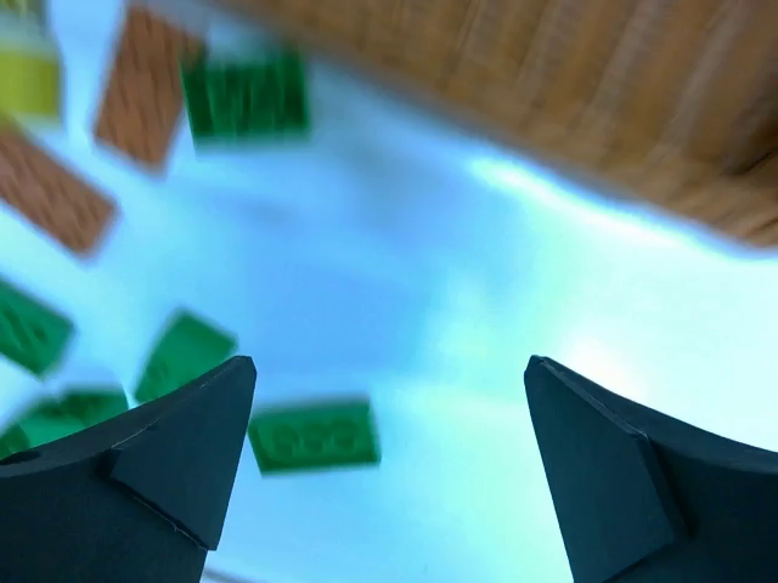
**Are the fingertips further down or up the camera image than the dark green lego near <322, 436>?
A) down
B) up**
B

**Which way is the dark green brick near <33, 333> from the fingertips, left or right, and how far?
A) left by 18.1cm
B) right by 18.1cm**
A

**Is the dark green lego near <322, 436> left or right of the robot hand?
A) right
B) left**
B

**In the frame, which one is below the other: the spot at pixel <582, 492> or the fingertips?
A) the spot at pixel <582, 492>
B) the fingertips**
A

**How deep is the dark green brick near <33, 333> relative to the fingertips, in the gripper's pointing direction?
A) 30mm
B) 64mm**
B

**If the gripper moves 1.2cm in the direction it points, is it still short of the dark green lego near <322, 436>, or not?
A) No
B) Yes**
B

